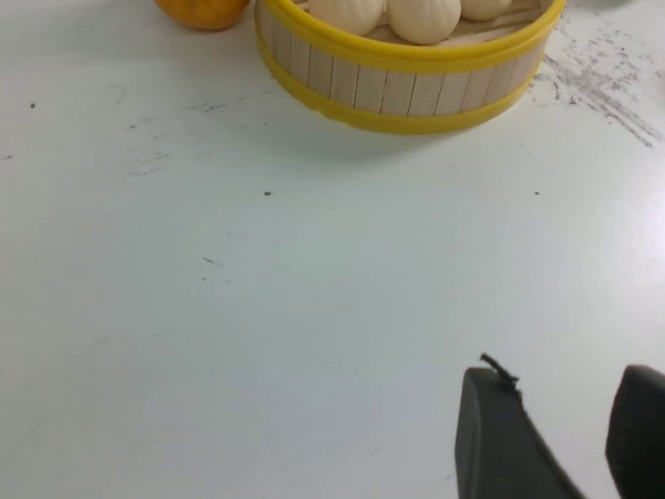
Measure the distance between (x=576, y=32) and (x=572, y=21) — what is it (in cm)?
1.3

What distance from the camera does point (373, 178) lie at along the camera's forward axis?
41.1 cm

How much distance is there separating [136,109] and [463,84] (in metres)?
0.221

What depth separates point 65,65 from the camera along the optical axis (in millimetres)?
454

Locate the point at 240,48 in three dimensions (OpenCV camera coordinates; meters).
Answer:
(-0.070, -0.153, 0.476)

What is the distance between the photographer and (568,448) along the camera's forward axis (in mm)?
319

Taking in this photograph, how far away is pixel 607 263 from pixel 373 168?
156 mm

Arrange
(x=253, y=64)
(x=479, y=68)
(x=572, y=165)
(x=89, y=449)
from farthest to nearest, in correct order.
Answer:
(x=253, y=64), (x=572, y=165), (x=479, y=68), (x=89, y=449)

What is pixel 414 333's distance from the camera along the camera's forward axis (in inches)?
13.75

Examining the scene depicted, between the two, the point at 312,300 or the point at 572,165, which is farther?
the point at 572,165

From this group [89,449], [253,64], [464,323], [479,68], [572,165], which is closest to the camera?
[89,449]

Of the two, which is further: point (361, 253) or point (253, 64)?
point (253, 64)

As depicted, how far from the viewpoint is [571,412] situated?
0.329m

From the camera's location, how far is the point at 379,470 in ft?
1.006

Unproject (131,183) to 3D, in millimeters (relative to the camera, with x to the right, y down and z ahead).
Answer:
(-128, -42, 397)

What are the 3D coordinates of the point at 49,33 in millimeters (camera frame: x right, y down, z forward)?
(-214, -163, 472)

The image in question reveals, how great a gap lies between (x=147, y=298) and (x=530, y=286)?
22.2 centimetres

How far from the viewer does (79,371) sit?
0.326 meters

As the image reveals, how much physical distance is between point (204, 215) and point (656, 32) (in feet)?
1.302

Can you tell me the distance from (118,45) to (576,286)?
0.363 metres

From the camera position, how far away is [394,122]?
427mm

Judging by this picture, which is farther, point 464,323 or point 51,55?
point 51,55

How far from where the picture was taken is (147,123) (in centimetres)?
42.6
